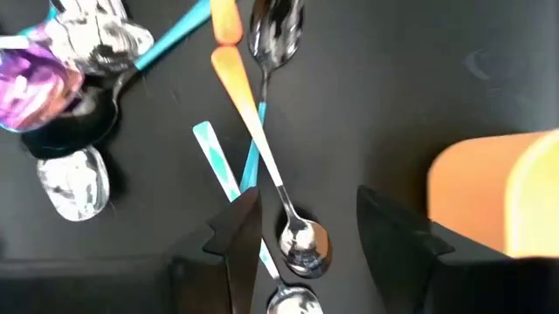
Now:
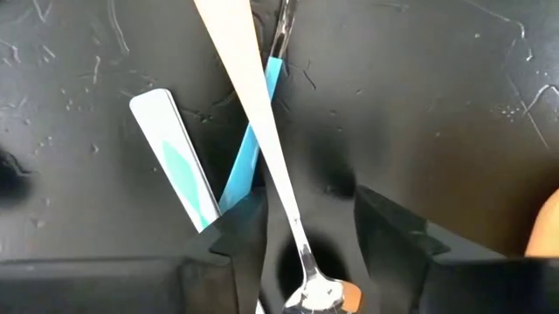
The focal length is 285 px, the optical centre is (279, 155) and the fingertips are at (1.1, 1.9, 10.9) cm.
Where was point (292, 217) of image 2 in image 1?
[278, 186]
